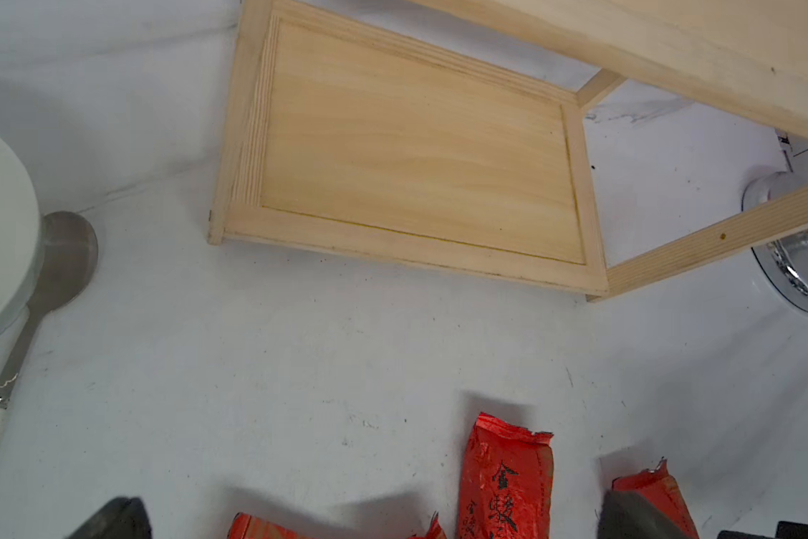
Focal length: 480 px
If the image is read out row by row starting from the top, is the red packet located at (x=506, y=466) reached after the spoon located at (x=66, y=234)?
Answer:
yes
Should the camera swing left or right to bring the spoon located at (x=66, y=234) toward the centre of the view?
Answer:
left
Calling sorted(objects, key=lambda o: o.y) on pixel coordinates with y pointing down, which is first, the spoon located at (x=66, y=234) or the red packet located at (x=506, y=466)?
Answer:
the spoon
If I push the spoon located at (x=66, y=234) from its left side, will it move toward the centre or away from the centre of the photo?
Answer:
toward the centre
